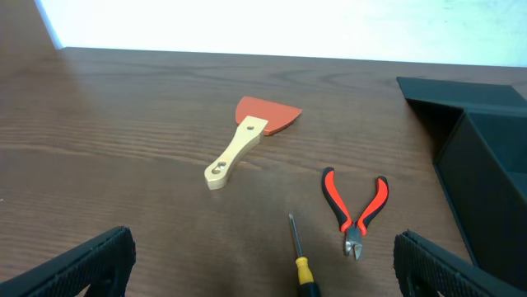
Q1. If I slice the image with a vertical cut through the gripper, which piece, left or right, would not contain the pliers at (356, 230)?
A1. left

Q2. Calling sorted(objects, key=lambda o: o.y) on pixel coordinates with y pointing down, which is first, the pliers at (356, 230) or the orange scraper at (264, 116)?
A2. the orange scraper

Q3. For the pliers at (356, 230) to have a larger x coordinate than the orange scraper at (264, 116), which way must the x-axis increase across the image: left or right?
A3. right

